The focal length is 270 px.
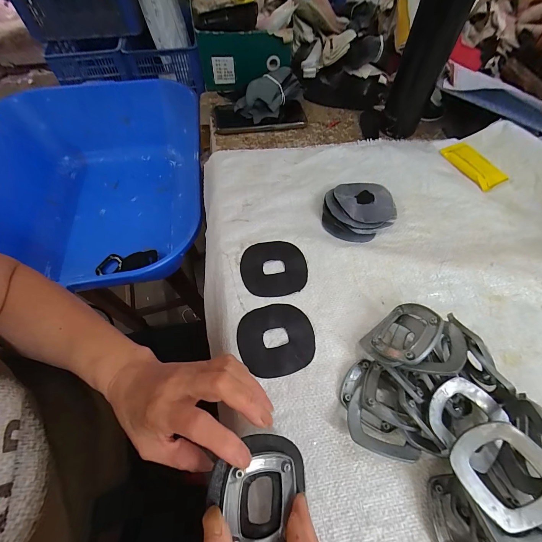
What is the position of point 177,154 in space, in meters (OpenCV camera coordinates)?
(-0.273, -0.340, 0.797)

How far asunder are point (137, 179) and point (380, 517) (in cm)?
85.0

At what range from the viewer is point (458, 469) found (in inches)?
7.95

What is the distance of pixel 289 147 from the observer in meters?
0.48

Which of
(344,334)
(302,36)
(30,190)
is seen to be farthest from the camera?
(30,190)

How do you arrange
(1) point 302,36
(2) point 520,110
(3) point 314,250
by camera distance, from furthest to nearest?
(1) point 302,36 → (2) point 520,110 → (3) point 314,250

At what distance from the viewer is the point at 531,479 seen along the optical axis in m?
0.21

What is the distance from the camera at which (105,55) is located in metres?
1.41

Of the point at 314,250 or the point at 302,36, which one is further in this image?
the point at 302,36

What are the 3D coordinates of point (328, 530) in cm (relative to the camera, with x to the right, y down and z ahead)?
(4.7, 20.9, 22.0)

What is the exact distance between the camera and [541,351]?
0.977 ft

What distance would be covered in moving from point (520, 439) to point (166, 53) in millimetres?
1921

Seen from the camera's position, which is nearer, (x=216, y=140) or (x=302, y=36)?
(x=216, y=140)

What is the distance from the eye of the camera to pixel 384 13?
60.0 centimetres

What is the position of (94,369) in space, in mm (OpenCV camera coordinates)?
(-160, 89, 247)

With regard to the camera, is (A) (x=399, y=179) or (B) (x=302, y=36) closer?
(A) (x=399, y=179)

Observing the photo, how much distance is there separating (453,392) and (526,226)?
30.7 cm

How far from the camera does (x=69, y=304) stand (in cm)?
27.9

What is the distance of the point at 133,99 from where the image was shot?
2.488 ft

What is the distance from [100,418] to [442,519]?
0.33 meters

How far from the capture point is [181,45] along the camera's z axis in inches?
60.19

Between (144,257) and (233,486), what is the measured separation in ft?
1.79

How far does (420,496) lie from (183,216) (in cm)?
65.9
